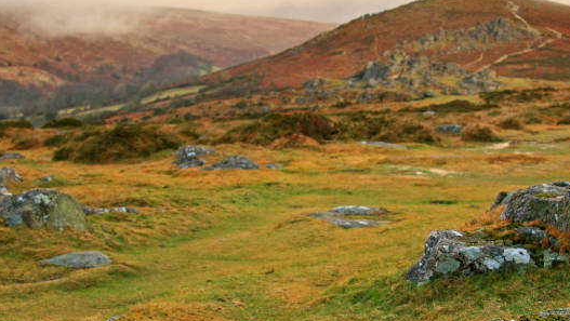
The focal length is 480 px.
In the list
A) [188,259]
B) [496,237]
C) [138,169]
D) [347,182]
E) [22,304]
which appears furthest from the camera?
[138,169]

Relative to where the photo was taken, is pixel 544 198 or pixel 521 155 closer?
pixel 544 198

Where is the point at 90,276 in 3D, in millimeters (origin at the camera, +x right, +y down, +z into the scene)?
(-5921, 3557, 15169)

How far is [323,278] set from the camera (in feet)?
45.4

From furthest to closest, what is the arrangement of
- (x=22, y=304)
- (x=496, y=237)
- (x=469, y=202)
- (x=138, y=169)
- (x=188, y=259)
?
(x=138, y=169)
(x=469, y=202)
(x=188, y=259)
(x=22, y=304)
(x=496, y=237)

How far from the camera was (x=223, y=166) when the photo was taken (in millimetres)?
37885

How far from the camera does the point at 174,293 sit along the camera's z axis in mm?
13334

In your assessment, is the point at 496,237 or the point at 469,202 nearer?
the point at 496,237

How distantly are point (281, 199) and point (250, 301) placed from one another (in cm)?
1663

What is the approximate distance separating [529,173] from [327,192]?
13.4 m

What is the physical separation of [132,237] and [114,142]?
103 feet

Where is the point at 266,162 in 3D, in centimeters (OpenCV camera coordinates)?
(-150, 20, 4127)

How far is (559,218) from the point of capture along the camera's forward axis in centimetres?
991

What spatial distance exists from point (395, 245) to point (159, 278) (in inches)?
311

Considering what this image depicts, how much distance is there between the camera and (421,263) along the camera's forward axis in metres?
11.1

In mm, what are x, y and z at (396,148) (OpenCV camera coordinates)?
(11227, -1186, 47251)

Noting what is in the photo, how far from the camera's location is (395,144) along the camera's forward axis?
50191 millimetres

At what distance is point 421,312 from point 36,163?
4323 centimetres

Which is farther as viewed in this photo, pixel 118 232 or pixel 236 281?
pixel 118 232

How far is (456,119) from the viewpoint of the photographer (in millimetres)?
65419

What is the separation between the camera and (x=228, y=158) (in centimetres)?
3872

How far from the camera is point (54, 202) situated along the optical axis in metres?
19.2

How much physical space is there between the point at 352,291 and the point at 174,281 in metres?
6.19
